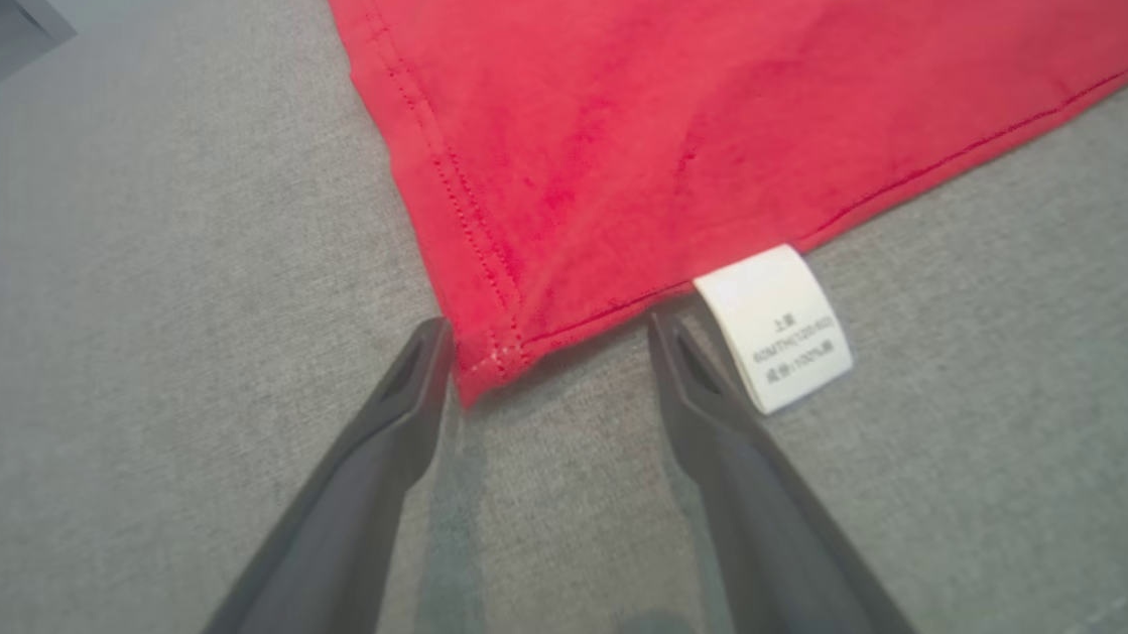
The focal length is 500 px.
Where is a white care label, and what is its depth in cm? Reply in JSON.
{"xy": [776, 329], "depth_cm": 10.4}
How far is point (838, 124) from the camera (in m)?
0.128
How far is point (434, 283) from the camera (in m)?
0.125
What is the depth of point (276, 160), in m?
0.162
